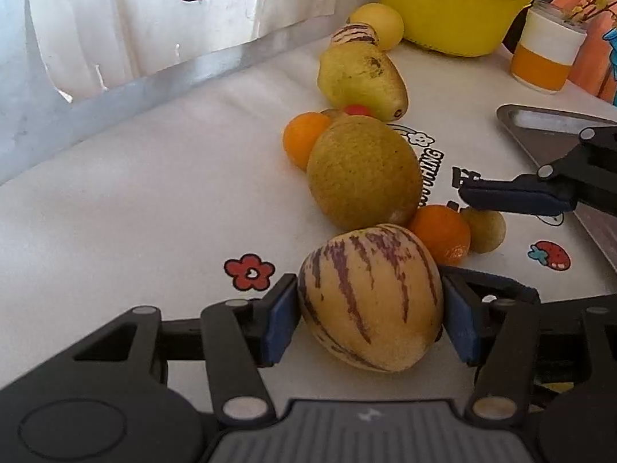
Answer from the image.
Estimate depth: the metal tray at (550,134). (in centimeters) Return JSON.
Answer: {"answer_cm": 38.7}
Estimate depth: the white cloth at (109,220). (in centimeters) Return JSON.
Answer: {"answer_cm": 15.9}
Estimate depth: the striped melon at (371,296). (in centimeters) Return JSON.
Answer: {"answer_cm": 12.2}
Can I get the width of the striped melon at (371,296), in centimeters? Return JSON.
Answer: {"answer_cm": 4.5}
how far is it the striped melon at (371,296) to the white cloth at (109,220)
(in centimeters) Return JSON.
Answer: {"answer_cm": 12.1}
